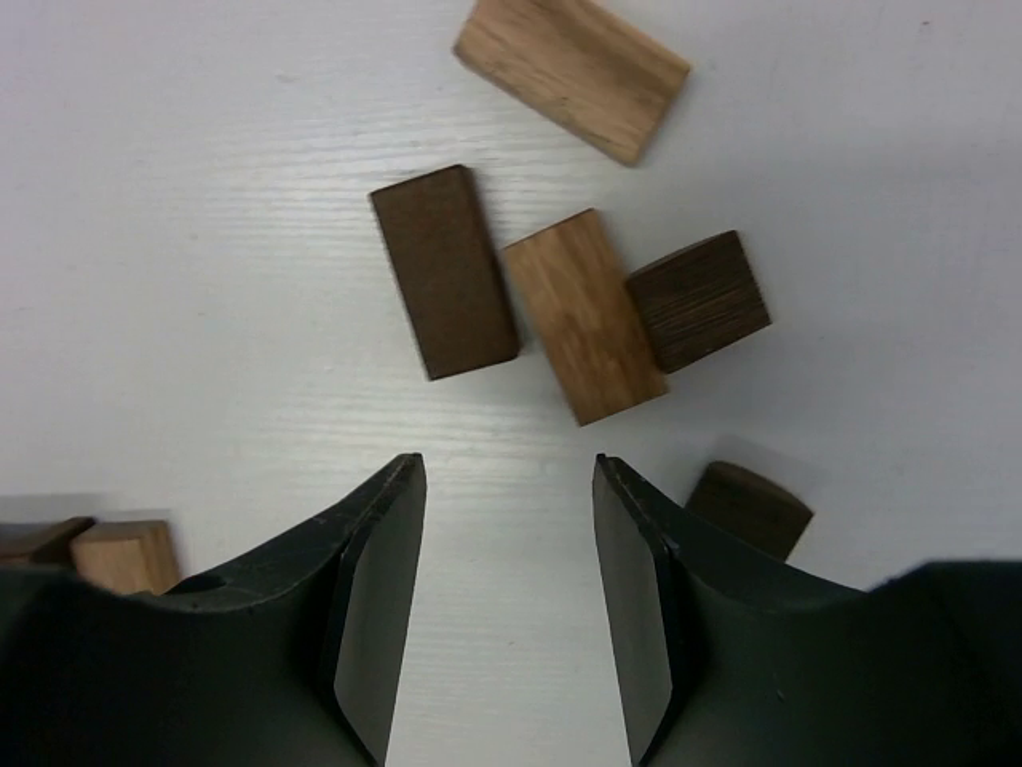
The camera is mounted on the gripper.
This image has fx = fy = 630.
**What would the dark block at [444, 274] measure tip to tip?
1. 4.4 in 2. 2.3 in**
2. 2.3 in

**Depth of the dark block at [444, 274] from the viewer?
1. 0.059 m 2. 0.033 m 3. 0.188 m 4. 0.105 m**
3. 0.188 m

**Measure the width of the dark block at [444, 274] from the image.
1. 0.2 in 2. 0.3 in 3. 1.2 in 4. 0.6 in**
3. 1.2 in

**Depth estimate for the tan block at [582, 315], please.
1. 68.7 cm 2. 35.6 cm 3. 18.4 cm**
3. 18.4 cm

